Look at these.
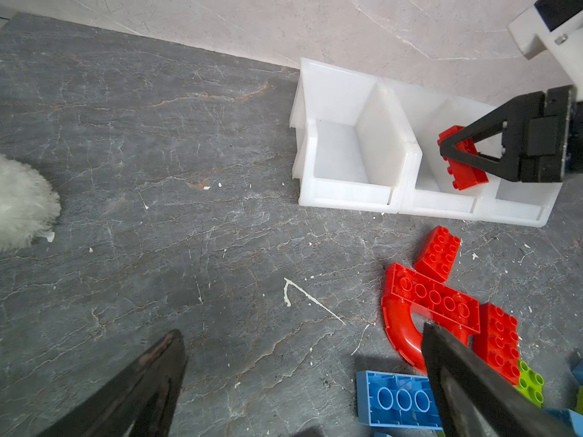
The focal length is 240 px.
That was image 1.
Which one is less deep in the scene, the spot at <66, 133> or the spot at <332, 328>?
spot at <332, 328>

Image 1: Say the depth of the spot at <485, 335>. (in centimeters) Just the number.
23.9

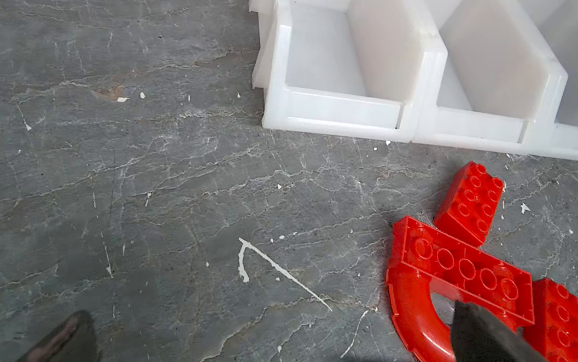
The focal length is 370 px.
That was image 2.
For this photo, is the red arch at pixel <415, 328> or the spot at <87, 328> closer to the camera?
spot at <87, 328>

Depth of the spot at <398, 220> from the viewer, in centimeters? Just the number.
28.6

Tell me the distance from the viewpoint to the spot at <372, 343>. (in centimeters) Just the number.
24.0

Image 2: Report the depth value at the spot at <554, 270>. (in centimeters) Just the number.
31.2

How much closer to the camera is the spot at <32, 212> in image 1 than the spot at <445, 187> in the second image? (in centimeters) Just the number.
11.5

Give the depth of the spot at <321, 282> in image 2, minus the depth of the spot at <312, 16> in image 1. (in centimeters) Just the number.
-16.1

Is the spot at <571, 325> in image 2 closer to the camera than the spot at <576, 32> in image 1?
no

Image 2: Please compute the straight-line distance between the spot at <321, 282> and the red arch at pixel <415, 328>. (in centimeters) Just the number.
6.1

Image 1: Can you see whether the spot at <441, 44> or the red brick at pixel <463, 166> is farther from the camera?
spot at <441, 44>

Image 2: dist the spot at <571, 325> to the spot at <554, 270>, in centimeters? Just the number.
5.4

